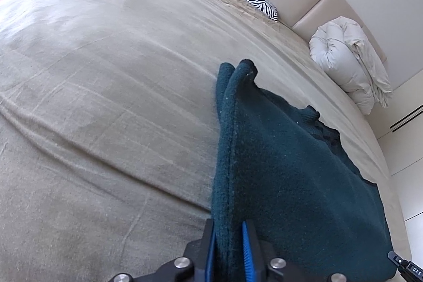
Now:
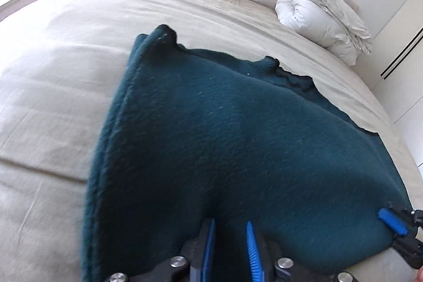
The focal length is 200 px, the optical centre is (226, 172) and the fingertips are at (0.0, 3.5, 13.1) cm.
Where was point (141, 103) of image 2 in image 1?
[244, 139]
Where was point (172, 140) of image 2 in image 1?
[263, 175]
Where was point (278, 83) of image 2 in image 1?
[315, 134]
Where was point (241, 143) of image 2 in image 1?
[303, 184]
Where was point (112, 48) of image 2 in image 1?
[195, 64]
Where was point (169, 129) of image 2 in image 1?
[262, 165]
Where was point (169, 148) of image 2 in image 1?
[262, 181]
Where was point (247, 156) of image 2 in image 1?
[306, 194]
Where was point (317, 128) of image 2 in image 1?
[339, 179]
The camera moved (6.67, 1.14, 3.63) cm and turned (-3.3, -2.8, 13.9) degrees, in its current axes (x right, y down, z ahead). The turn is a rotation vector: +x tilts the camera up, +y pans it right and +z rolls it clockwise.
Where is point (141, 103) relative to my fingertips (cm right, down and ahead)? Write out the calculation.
Same point in image 1: (244, 139)
Lens distortion: too large to triangulate
Estimated depth ~ 11.5 cm
Right of the camera ~ -5.4 cm
Down from the camera ~ -4.5 cm
Offset = (right, down, depth) - fingertips = (-5.4, -4.5, 11.5) - (0.0, 3.5, 13.1) = (-5.4, -8.0, -1.6) cm
Would closing now pinch that exact spot? no
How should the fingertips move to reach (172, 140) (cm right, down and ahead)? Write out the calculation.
Same point in image 1: (263, 175)
Lens distortion: small
Corrected for the turn = (263, 175) rotated by (3.3, 2.8, -13.9) degrees = (271, 153)
Shift in x = 271 - 172 = 99 px
Pixels from centre = 271 - 226 = 45 px
Depth = (focal length * move right - pixels from centre * move ahead) / shift = (200 * 6.67 - 45 * 3.63) / 99 = (1334 - 163.35) / 99 = 1170.65 / 99 = 11.8 cm
Right of the camera ~ -3.3 cm
Down from the camera ~ -2.0 cm
Offset = (right, down, depth) - fingertips = (-3.3, -2.0, 11.8) - (0.0, 3.5, 13.1) = (-3.3, -5.5, -1.3) cm
Would closing now pinch that exact spot? no
